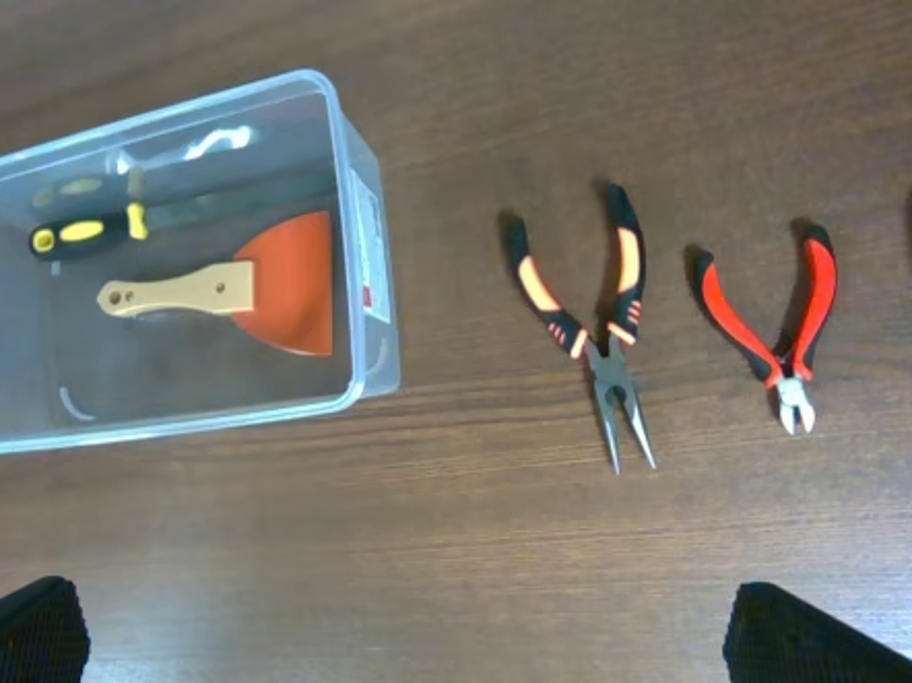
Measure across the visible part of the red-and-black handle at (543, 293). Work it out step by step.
True size ~ 9.2 cm
Edge pixels: (505, 227), (578, 354)
Apparent size = sqrt((578 - 505)**2 + (354 - 227)**2) = 146 px
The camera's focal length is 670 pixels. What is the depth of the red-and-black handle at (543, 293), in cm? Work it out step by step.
Depth = focal length * true size / apparent size = 670 * 9.2 / 146 = 42.2 cm
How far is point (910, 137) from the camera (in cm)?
35.6
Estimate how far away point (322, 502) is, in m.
0.451
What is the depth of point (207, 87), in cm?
49.6
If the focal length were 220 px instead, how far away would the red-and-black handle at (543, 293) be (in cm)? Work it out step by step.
Depth = focal length * true size / apparent size = 220 * 9.2 / 146 = 13.9 cm
